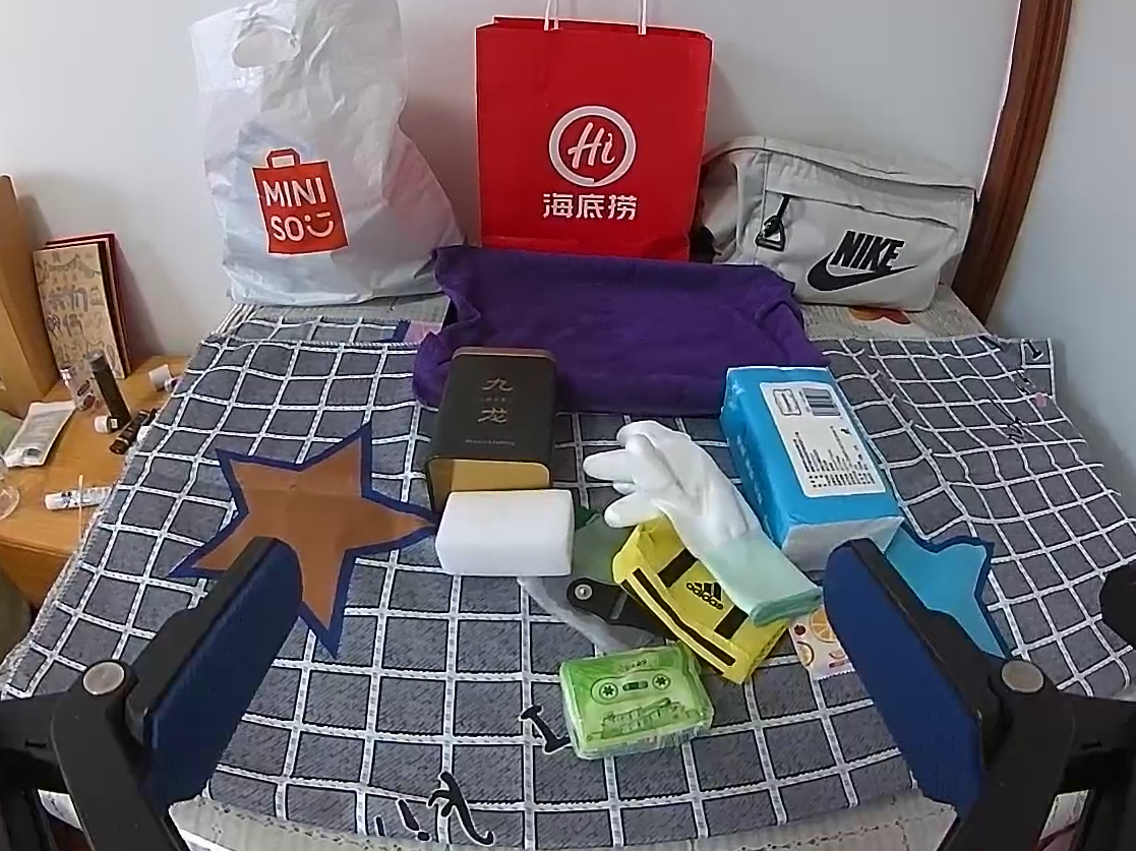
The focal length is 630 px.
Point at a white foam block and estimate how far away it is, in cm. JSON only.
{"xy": [492, 532], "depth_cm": 36.6}
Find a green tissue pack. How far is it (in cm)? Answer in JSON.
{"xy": [628, 702], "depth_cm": 28.9}
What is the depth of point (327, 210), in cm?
52.9
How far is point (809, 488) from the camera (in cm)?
37.6
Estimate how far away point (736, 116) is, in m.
0.698
